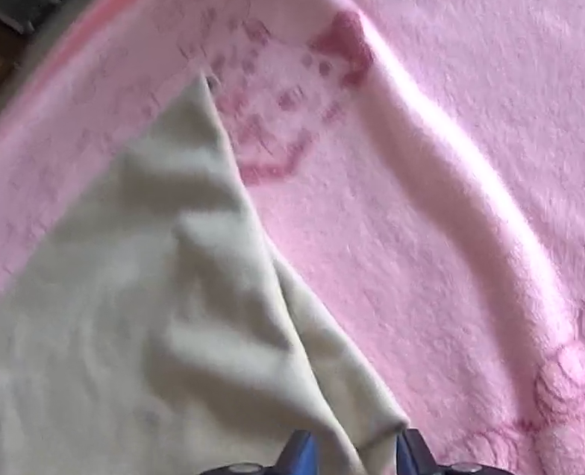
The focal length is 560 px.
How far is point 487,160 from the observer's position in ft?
0.611

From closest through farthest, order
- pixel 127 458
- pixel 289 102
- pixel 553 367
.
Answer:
pixel 553 367 → pixel 127 458 → pixel 289 102

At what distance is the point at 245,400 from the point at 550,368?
0.346ft

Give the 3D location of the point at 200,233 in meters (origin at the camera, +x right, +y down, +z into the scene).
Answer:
(-0.041, -0.002, 0.245)

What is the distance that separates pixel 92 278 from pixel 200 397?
116 mm

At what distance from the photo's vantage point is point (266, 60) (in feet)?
0.957

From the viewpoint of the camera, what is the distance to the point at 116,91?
39.1 centimetres

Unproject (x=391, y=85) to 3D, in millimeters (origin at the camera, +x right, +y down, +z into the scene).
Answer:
(40, -64, 223)

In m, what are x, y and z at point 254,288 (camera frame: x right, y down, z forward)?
(-0.015, 0.020, 0.212)

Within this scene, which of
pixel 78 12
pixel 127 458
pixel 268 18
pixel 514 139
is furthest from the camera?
pixel 78 12

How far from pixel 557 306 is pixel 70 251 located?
271 mm

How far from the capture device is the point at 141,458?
212 millimetres

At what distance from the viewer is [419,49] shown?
8.98 inches

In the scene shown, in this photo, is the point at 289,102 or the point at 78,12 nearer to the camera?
the point at 289,102

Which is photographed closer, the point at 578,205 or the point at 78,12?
the point at 578,205

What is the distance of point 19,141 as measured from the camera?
0.493 meters

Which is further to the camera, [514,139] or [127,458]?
[127,458]

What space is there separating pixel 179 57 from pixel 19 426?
9.82 inches

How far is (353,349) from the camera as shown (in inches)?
7.13

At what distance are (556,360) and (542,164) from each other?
6.8 cm

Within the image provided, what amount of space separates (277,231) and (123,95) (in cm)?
21.5

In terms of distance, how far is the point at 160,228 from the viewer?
0.871 ft

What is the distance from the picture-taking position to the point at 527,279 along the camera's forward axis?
15.9 cm
